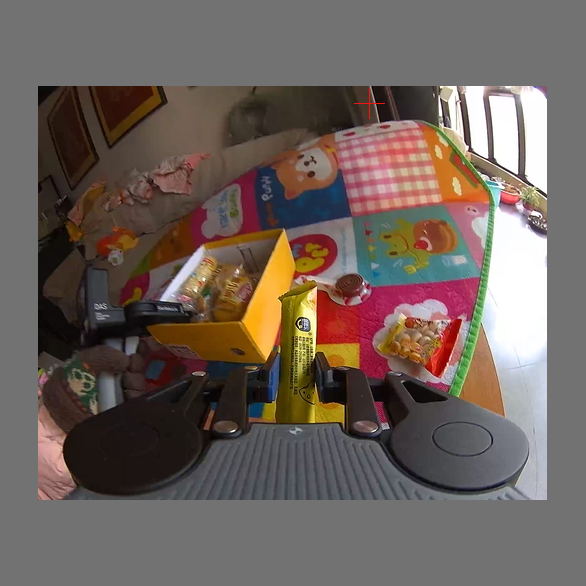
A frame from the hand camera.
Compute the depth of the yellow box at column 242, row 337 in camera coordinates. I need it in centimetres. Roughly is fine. That's 24 cm.
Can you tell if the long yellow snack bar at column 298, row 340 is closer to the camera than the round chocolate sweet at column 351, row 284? yep
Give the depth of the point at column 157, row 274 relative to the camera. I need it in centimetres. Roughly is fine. Roughly 62 cm.
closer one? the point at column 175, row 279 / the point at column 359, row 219 That would be the point at column 175, row 279.
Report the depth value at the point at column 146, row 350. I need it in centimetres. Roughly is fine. I'd estimate 35 cm.
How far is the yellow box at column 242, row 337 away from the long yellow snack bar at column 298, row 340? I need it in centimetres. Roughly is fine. Looks like 13 cm.
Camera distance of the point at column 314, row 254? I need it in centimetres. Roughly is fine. It's 42 cm away.
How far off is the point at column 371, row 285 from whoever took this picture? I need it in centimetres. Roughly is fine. It's roughly 33 cm from the lens.
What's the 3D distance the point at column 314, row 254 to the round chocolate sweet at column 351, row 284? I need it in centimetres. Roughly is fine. Roughly 13 cm in a straight line.
